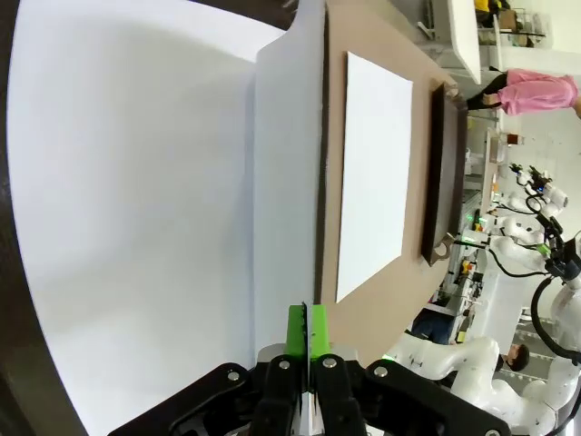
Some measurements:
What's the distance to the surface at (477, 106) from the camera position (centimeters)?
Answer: Depth: 200.6 centimeters.
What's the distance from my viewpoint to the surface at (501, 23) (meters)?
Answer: Roughly 2.772 meters from the viewpoint.
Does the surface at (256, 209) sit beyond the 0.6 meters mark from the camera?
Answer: No.
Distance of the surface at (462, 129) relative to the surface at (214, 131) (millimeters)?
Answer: I'd say 788 millimeters.
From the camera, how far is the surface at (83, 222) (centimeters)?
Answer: Roughly 15.2 centimeters.
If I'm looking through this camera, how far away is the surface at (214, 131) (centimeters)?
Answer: Its depth is about 21.0 centimeters.
